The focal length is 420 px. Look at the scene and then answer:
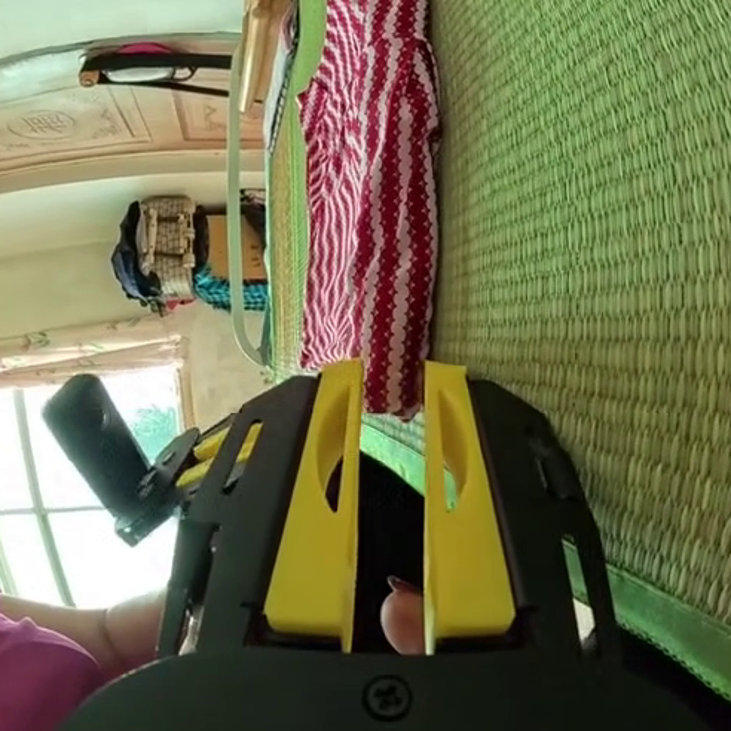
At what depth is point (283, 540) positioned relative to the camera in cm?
7.2

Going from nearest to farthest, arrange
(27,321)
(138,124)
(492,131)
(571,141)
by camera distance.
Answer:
(571,141)
(492,131)
(138,124)
(27,321)

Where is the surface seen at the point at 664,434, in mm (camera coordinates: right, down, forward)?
(75, 17, 88)

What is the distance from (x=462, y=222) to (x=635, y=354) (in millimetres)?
112

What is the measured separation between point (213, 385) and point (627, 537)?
324.1 centimetres

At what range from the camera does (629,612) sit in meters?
0.092

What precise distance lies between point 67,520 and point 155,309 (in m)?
2.188

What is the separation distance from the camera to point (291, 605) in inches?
2.43

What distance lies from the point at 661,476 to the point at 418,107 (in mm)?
198

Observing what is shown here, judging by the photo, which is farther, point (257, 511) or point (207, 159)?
point (207, 159)

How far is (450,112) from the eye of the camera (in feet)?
0.622

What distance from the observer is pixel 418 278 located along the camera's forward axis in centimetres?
20.3

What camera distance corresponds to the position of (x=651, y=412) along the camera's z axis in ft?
0.304

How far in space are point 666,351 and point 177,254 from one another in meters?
2.453

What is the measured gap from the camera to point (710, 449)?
0.074 m

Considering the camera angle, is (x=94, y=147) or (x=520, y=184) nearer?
(x=520, y=184)

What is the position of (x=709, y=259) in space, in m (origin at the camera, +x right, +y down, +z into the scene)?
(0.078, -0.025, 0.074)

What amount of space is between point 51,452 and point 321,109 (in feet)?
12.571

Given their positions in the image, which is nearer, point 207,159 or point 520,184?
point 520,184

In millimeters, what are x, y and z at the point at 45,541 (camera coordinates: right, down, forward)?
(-2969, 1567, 2993)

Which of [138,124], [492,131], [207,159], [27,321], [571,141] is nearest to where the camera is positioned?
[571,141]

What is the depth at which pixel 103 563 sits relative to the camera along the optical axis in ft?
10.334

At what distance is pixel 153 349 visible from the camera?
2.895m
